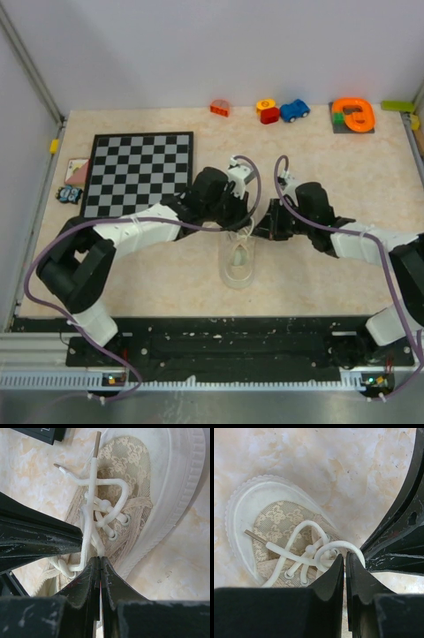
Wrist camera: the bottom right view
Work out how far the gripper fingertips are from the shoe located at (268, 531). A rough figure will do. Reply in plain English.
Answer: Measured at the fingertips, my distance to the shoe located at (268, 531) is 3 in.
